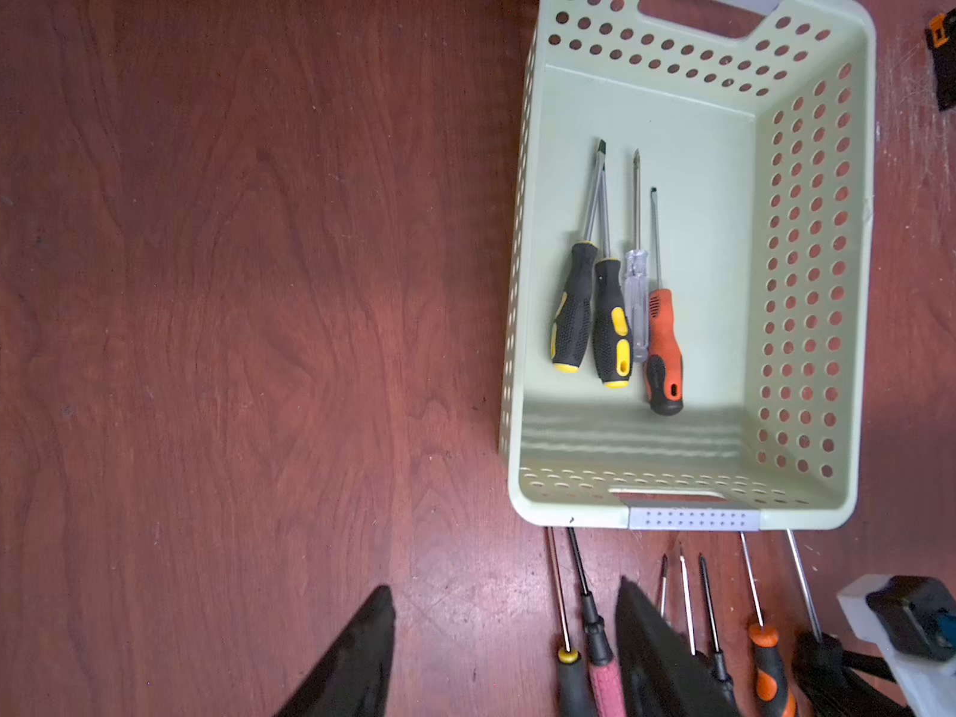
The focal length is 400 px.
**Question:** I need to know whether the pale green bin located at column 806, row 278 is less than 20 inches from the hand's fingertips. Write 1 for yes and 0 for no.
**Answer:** 1

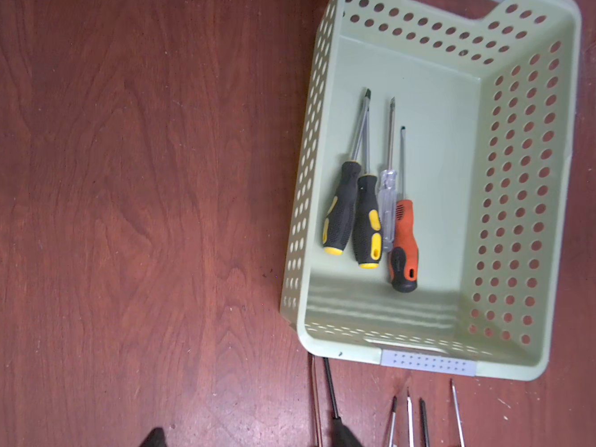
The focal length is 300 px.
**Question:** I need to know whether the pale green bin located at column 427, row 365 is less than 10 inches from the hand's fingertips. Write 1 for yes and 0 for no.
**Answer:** 1

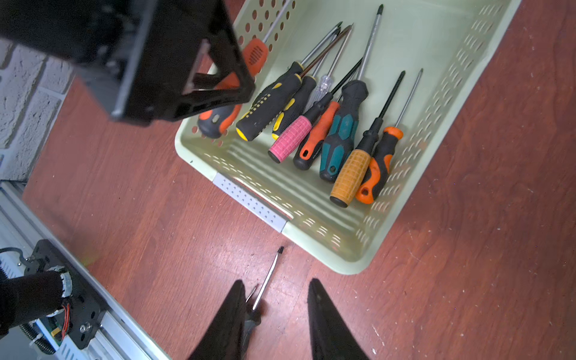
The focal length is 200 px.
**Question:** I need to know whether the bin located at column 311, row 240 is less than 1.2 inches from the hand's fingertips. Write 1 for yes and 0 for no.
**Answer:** 0

